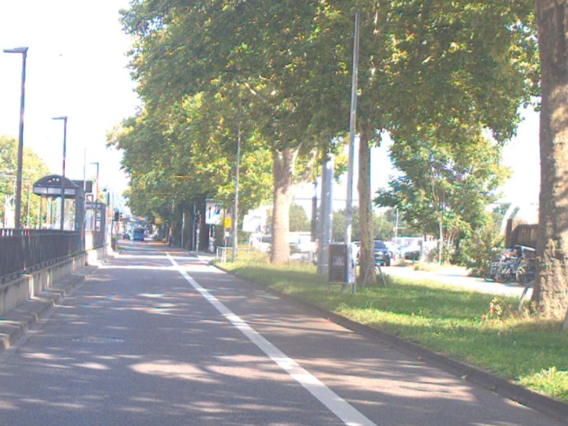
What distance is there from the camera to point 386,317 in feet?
63.9

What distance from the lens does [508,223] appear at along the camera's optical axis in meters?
51.8

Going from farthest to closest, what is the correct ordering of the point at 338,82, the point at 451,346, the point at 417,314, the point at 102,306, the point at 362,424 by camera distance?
1. the point at 338,82
2. the point at 102,306
3. the point at 417,314
4. the point at 451,346
5. the point at 362,424

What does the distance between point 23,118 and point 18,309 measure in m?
5.38

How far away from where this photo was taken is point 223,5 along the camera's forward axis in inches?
1457

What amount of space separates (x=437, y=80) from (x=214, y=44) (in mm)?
9165

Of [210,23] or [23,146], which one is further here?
[210,23]

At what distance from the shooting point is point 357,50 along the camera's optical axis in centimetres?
3264

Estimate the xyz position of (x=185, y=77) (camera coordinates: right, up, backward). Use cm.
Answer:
(-315, 411, -3790)

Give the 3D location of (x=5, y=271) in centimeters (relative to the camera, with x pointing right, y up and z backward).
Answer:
(-502, -101, -2111)

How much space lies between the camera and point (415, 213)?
80.0 metres

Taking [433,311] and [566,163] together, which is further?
[433,311]

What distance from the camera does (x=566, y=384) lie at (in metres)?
11.5

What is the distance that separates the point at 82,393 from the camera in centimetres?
1118

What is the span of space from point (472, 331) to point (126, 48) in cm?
4094

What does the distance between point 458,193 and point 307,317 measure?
2272 inches

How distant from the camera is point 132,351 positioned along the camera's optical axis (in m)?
15.5

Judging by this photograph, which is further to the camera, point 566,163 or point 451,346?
point 566,163

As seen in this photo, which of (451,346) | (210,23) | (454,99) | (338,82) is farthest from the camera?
(454,99)

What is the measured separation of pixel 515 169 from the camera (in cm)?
7959

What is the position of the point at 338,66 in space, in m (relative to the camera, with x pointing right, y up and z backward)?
(1.45, 3.78, -32.61)

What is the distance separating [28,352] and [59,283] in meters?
16.7

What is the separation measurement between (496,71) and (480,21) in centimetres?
203
